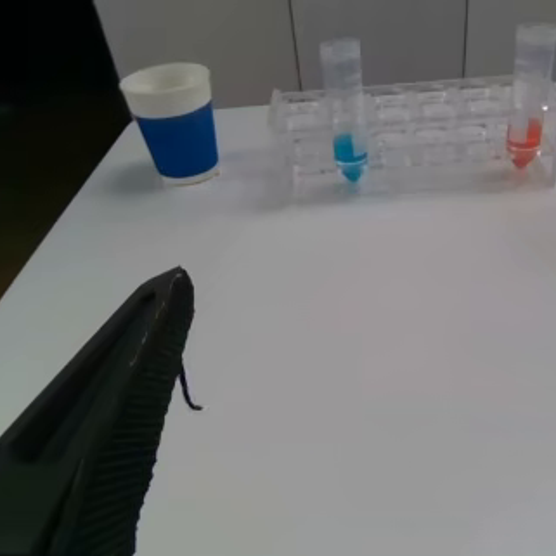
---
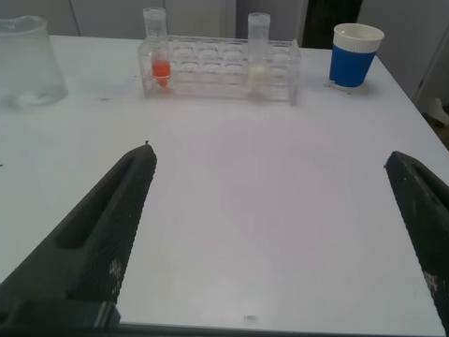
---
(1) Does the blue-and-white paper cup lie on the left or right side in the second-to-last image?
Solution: Left.
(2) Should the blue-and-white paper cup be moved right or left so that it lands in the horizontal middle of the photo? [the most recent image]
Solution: Left.
